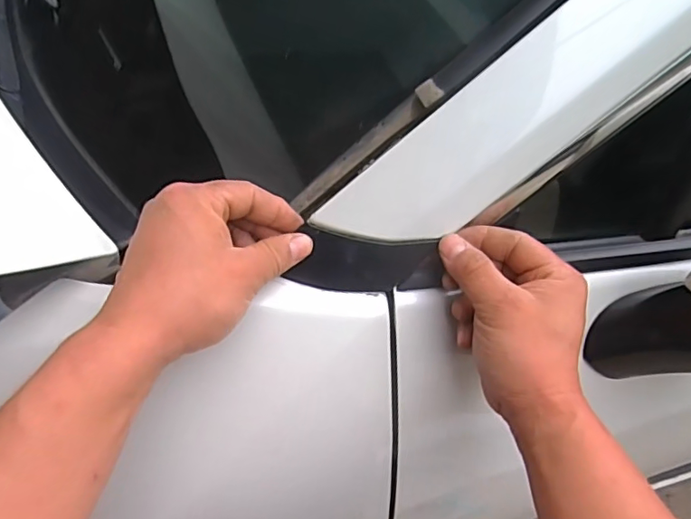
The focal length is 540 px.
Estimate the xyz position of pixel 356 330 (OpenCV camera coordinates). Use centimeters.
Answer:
(0.8, 4.8, 36.2)

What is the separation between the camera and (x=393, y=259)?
35.4 centimetres

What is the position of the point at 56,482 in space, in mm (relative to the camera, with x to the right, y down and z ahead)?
(-127, 98, 240)

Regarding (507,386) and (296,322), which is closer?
(507,386)

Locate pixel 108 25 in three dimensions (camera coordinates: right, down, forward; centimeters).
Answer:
(-27.0, -26.7, 62.5)

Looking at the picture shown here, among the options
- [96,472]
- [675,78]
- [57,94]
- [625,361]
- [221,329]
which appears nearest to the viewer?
[96,472]

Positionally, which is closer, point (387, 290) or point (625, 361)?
point (387, 290)

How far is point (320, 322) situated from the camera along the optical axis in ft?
1.161

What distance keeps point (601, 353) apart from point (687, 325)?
0.068 metres

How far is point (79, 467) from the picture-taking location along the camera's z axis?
248mm

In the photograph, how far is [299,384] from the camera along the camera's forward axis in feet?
1.202

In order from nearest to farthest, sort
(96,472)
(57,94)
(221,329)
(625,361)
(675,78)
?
(96,472) < (221,329) < (675,78) < (625,361) < (57,94)

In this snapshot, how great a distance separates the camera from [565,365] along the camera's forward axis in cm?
31.0

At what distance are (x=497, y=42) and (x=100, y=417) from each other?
0.302 meters

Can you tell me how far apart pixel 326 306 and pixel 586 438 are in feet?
0.567

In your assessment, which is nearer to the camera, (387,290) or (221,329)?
(221,329)

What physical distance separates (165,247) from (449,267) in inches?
6.62

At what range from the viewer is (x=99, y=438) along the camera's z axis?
25.6 cm

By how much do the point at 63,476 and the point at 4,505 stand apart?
0.076ft

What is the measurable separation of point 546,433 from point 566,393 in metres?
0.025

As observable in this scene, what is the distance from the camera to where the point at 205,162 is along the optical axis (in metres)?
0.584

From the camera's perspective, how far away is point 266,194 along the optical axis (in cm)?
33.1

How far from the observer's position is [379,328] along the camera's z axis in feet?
1.198
